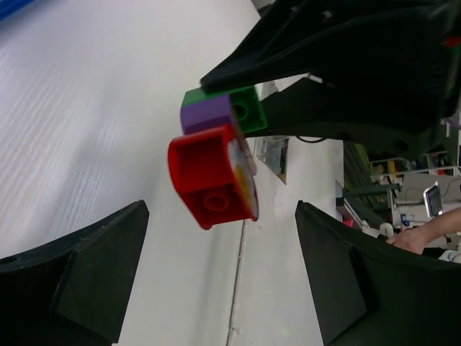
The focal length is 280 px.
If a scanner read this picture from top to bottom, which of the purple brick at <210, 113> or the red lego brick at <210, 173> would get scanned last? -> the red lego brick
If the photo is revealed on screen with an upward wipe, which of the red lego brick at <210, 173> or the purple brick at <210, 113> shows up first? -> the red lego brick
